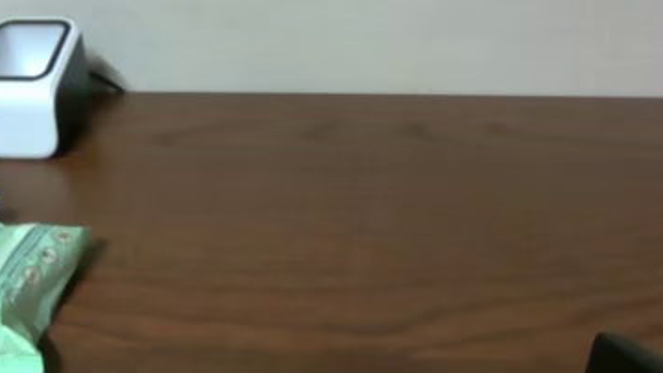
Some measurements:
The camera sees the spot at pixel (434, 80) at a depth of 59.0 cm.
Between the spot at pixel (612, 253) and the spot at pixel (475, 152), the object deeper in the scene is the spot at pixel (475, 152).
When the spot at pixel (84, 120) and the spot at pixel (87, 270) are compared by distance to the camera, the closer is the spot at pixel (87, 270).
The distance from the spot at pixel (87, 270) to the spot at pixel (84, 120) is 21.5 cm.
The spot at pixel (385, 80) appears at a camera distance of 58.8 cm.
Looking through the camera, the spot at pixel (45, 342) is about 30.2 cm away.
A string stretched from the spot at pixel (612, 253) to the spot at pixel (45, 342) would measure 33.8 cm.
